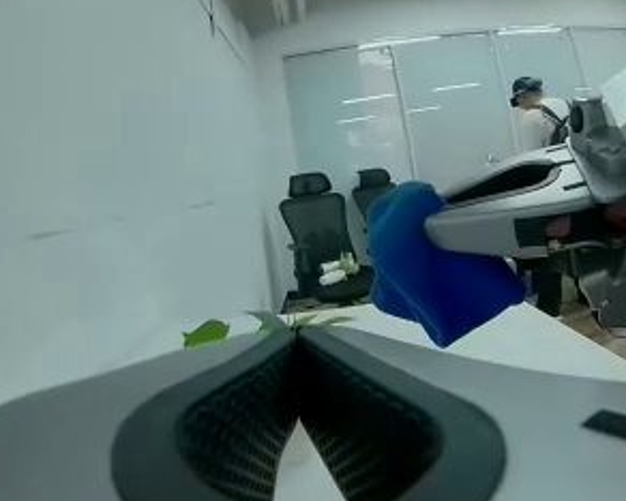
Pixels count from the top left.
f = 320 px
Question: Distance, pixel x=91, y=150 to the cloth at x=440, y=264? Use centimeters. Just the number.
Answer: 68.6

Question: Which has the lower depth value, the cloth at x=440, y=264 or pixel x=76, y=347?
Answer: cloth at x=440, y=264

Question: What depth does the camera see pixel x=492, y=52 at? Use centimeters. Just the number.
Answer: 243.6

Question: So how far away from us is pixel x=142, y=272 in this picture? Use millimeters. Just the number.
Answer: 757

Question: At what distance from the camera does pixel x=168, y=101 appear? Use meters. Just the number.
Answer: 0.936

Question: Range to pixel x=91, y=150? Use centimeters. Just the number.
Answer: 56.5

